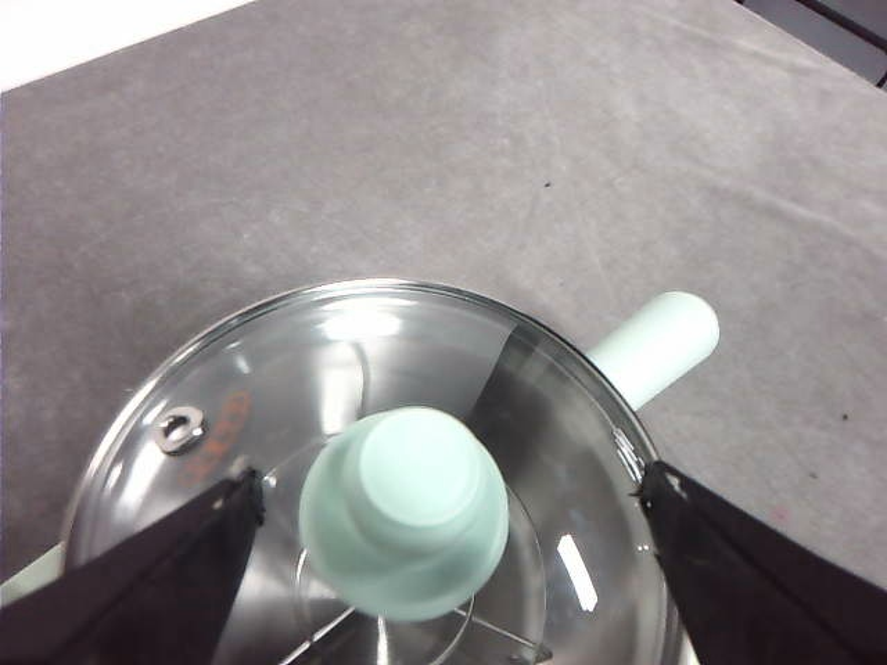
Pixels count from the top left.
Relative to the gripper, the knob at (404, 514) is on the left.
